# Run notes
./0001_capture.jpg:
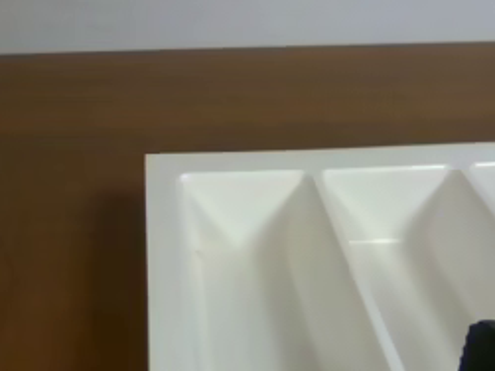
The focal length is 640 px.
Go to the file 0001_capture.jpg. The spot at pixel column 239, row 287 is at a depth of 354 mm.
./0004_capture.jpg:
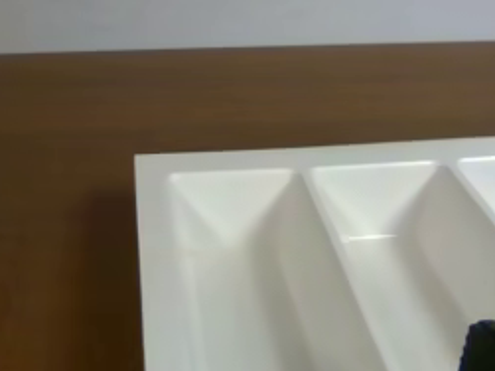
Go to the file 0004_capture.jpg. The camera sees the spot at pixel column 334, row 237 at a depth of 313 mm.
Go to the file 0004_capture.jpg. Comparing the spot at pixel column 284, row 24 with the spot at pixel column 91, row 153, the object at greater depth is the spot at pixel column 284, row 24.
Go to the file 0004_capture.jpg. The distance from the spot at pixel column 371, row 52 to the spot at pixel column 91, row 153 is 298 mm.
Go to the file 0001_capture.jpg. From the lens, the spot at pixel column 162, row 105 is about 510 mm away.
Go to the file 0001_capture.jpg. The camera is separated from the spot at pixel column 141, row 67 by 564 mm.
